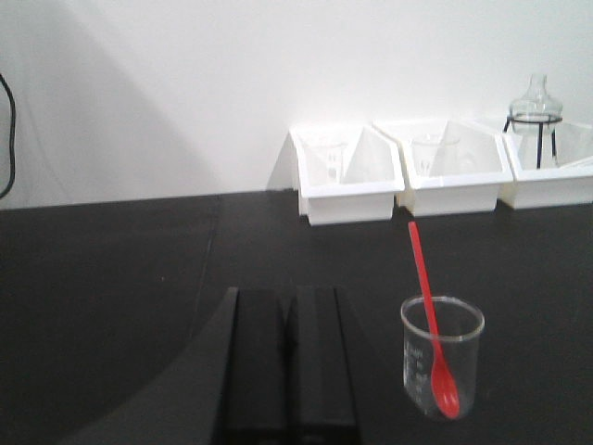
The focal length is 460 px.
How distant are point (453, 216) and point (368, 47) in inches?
13.52

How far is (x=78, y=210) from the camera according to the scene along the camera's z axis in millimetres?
835

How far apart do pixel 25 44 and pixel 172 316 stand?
1.915 feet

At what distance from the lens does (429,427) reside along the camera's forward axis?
0.229ft

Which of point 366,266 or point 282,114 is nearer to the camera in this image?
point 366,266

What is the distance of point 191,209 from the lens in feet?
2.64

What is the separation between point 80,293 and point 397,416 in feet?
1.78

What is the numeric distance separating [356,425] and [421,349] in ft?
0.91

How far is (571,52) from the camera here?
2.819ft

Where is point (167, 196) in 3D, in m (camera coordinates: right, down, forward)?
(-0.228, -0.012, 0.883)

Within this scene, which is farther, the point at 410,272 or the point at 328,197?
the point at 328,197

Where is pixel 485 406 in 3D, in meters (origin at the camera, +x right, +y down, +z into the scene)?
(0.151, 0.154, 0.346)

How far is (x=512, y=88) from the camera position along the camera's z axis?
0.87m

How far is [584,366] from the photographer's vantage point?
1.241 feet

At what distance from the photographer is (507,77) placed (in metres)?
0.87

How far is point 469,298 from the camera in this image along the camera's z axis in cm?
48.7

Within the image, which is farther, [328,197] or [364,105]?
[364,105]

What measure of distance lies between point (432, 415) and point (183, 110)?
0.66m

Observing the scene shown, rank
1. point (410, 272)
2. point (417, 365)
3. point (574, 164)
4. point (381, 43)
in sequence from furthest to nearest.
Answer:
point (381, 43), point (574, 164), point (410, 272), point (417, 365)

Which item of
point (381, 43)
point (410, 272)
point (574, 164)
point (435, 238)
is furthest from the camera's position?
point (381, 43)

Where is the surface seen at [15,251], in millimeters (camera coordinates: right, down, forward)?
(-394, 72, 672)

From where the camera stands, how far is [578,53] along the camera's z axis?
0.86 meters

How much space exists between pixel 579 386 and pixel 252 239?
423mm
